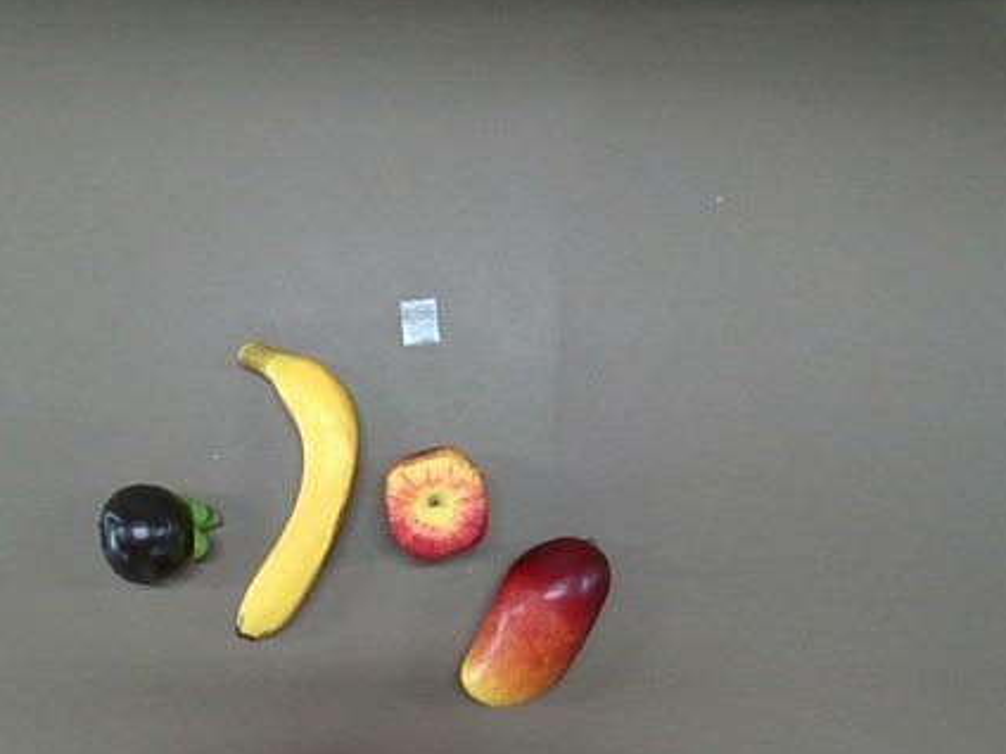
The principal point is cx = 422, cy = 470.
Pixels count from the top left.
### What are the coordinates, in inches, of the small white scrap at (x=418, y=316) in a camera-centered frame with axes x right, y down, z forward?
(-0.1, -4.0, 24.0)

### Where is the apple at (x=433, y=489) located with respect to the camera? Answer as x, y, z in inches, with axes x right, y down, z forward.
(0.2, 0.5, 21.8)

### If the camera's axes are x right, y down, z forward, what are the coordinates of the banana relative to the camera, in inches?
(-2.8, -1.9, 22.9)

